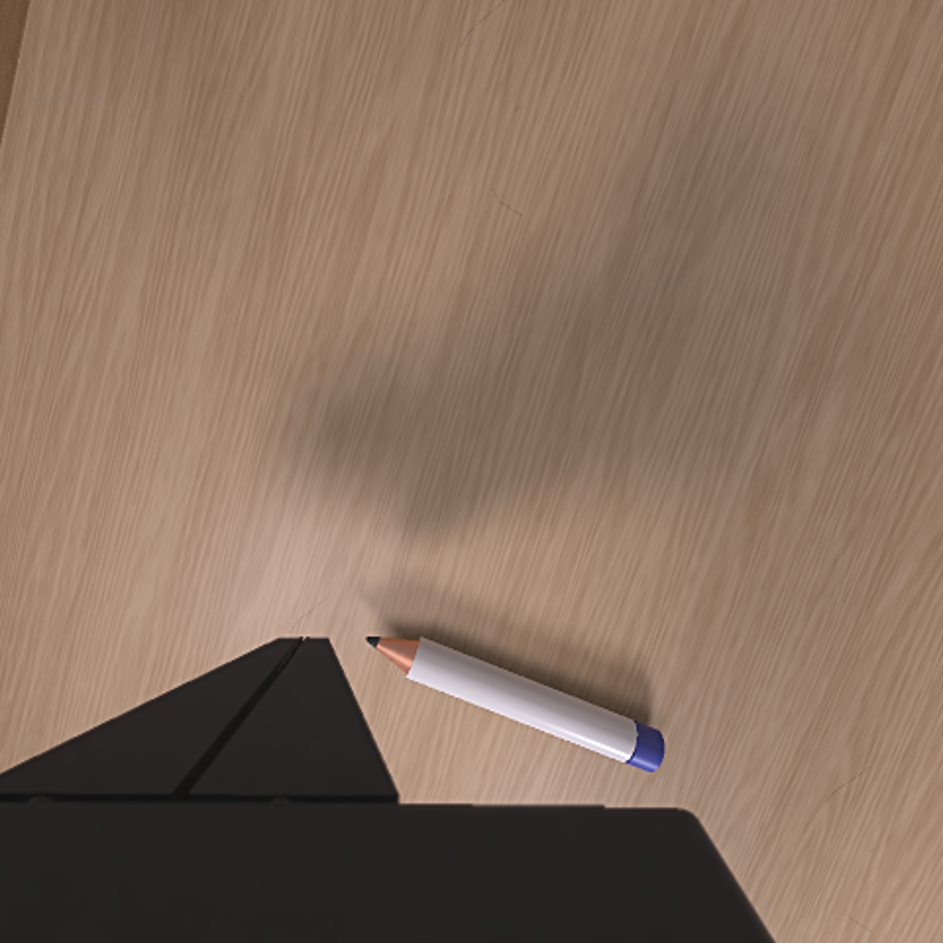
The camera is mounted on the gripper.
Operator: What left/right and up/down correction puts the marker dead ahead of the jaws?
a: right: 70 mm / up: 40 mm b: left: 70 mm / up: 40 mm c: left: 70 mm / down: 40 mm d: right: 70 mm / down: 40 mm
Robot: d
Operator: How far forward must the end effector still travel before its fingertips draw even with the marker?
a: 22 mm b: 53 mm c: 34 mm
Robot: b
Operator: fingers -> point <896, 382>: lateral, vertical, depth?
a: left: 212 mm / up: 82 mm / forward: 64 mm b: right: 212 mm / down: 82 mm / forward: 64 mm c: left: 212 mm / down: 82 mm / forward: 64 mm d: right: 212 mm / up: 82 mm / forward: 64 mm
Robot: d
